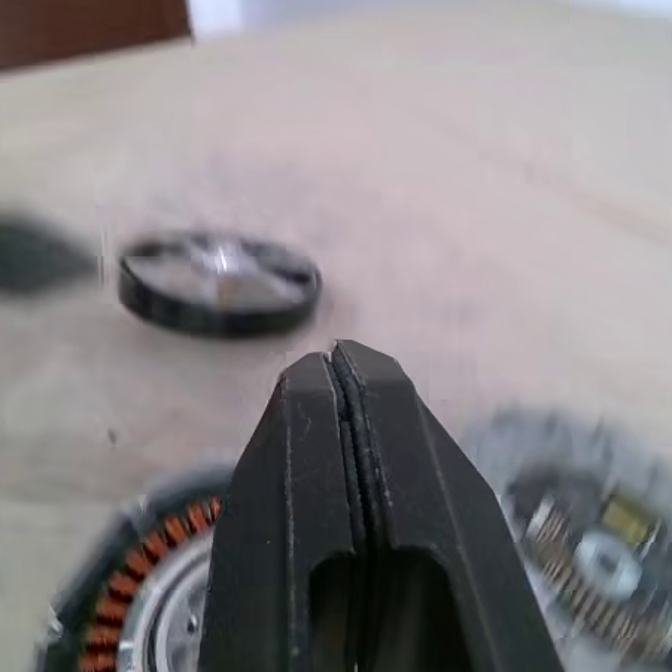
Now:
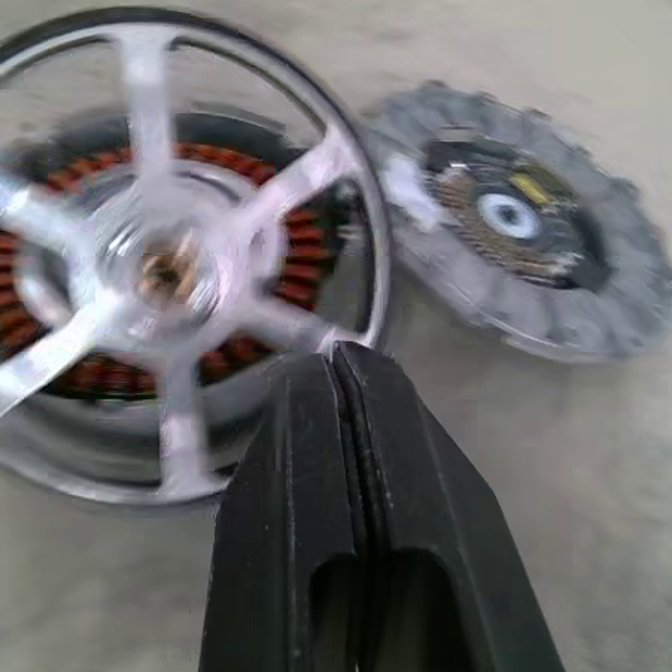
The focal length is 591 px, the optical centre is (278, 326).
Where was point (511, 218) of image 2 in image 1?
[611, 569]
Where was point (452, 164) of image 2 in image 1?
[541, 502]
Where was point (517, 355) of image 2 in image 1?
out of view
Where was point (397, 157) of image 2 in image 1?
hidden
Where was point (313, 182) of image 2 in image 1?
hidden
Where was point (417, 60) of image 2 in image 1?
[480, 345]
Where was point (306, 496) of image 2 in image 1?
on the gripper
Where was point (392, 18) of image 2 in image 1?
[449, 297]
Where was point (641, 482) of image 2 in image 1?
out of view
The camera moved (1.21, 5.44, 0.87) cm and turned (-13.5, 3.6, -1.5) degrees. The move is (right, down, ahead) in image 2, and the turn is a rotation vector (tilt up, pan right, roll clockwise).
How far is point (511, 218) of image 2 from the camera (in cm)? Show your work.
Match in image 1: (611, 569)
Lens distortion: small
Corrected for the turn = (611, 569) rotated by (13.5, -3.6, 1.5) degrees = (540, 420)
Disparity in y = 420 - 218 = 202 px
Pixels from centre = 420 - 326 = 94 px
Depth = (focal length · move down - pixels from centre · move ahead) / disparity = (591 · 5.44 - 94 · 0.87) / 202 = (3215.04 - 81.78) / 202 = 3133.26 / 202 = 15.5 cm
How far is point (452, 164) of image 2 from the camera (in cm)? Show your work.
Match in image 1: (541, 502)
Lens distortion: small
Corrected for the turn = (541, 502) rotated by (13.5, -3.6, 1.5) degrees = (485, 361)
Disparity in y = 361 - 164 = 197 px
Pixels from centre = 361 - 326 = 35 px
Depth = (focal length · move down - pixels from centre · move ahead) / disparity = (591 · 5.44 - 35 · 0.87) / 197 = (3215.04 - 30.45) / 197 = 3184.59 / 197 = 16.2 cm
